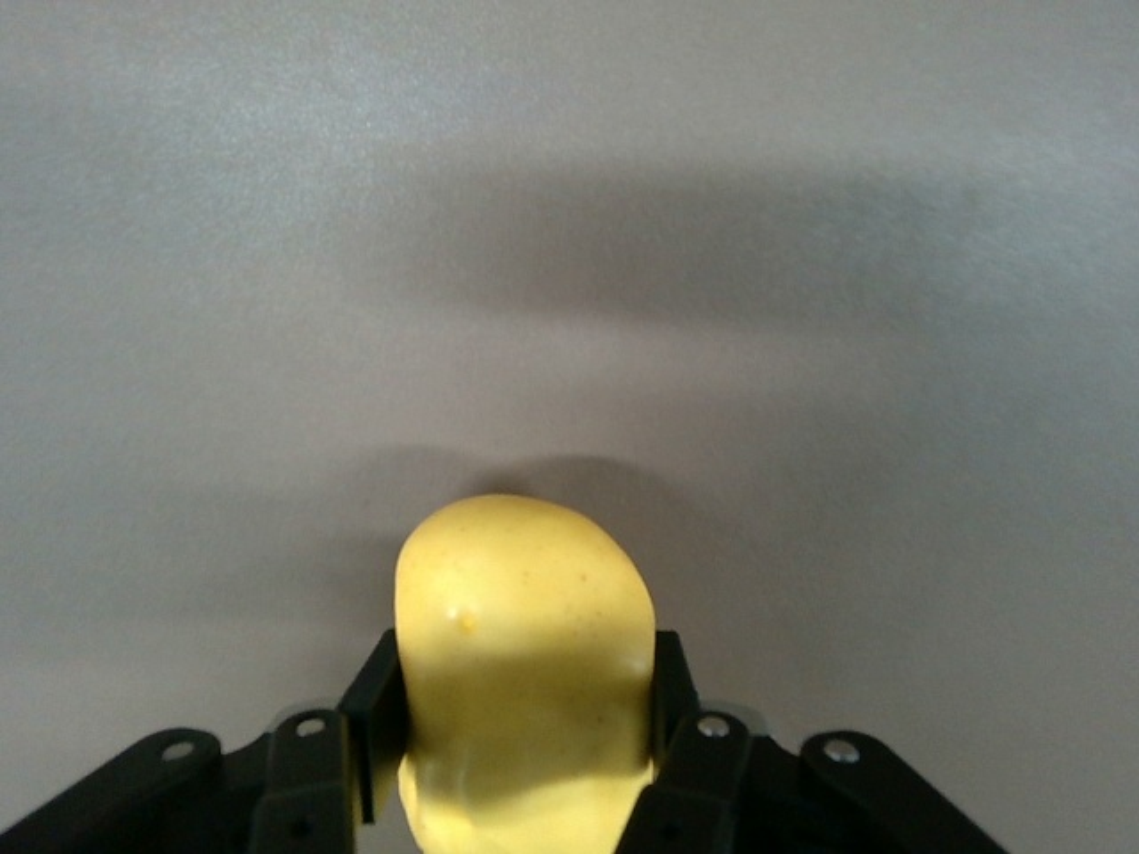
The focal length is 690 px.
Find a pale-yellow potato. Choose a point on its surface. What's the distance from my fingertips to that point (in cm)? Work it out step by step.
Where the fingertips would meet: at (531, 695), depth ≈ 16.4 cm
Pale-yellow potato: at (524, 612), depth ≈ 13.1 cm
Ahead = object depth − fingertip depth = 13.1 − 16.4 = -3.3 cm
Right of the fingertips ≈ 0.1 cm
Down from the fingertips ≈ -2.8 cm
Distance = √(ahead² + right² + down²) = √((-3.3)² + 0.1² + (-2.8)²) = 4.3 cm
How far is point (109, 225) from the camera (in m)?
0.148
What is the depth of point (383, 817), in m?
0.196
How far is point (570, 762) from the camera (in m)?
0.135
